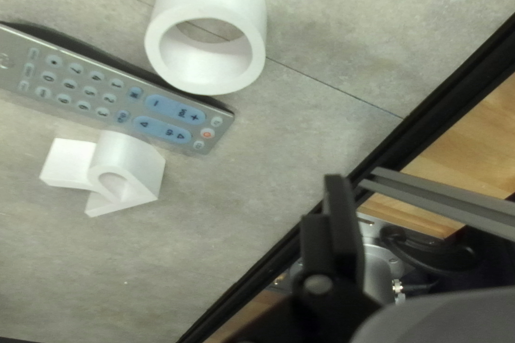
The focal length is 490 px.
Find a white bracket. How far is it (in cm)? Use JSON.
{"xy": [115, 166], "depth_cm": 34.5}
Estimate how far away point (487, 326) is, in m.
0.080
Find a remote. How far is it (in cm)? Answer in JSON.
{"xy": [40, 64], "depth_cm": 28.9}
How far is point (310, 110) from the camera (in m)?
0.361
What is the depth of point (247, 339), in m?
0.101
